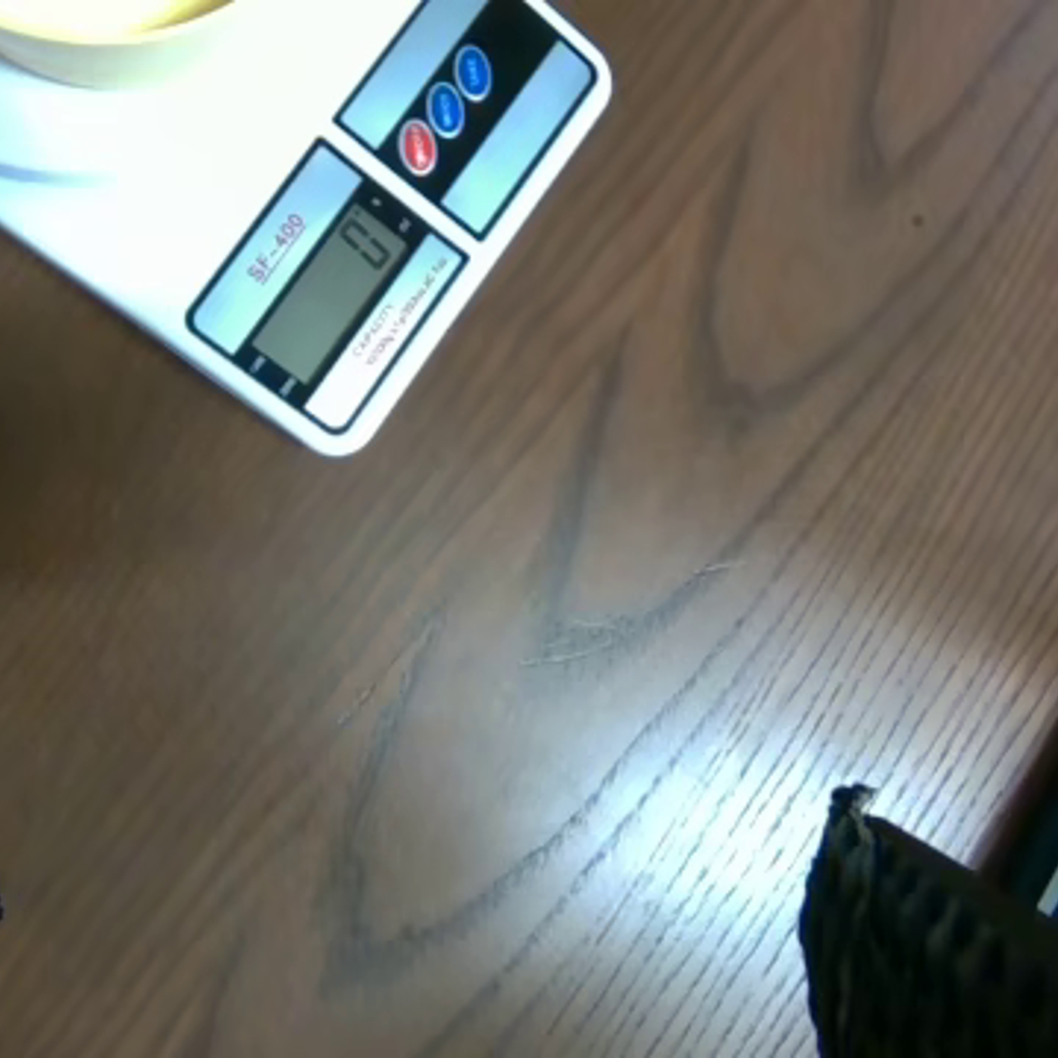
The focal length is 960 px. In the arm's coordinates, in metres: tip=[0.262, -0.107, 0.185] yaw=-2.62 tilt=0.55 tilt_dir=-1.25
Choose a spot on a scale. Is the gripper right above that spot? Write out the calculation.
Scale: pixel (286, 195)
Spot straight below the gripper: (324, 692)
Gap right in the picture ≈ -0.016 m
Gap up in the picture ≈ 0.142 m
Picture right, in the arm's axes = (cos(yaw), sin(yaw)) = (cos(-2.62), sin(-2.62)) = (-0.867, -0.498)
Picture up, in the arm's axes = (-sin(yaw), cos(yaw)) = (0.498, -0.867)
Move = gap right × picture right + gap up × picture up = -0.016 × (-0.867, -0.498) + 0.142 × (0.498, -0.867) = (0.085, -0.115) m
New position = tip + move = (0.262, -0.107) + (0.085, -0.115) = (0.347, -0.222) m
Distance to move = √(0.085² + (-0.115)²) = 0.143 m
Lined up (within 0.02 m)? 0.143 ≥ 0.02, so no
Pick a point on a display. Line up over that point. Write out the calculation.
Display: pixel (357, 260)
Spot straight below the gripper: (324, 692)
Gap right in the picture ≈ 0.006 m
Gap up in the picture ≈ 0.126 m
Picture right, in the arm's axes = (cos(yaw), sin(yaw)) = (cos(-2.62), sin(-2.62)) = (-0.867, -0.498)
Picture up, in the arm's axes = (-sin(yaw), cos(yaw)) = (0.498, -0.867)
Move = gap right × picture right + gap up × picture up = 0.006 × (-0.867, -0.498) + 0.126 × (0.498, -0.867) = (0.058, -0.112) m
New position = tip + move = (0.262, -0.107) + (0.058, -0.112) = (0.320, -0.219) m
Distance to move = √(0.058² + (-0.112)²) = 0.126 m
Lined up to begin with (within 0.02 m)? 0.126 ≥ 0.02, so no
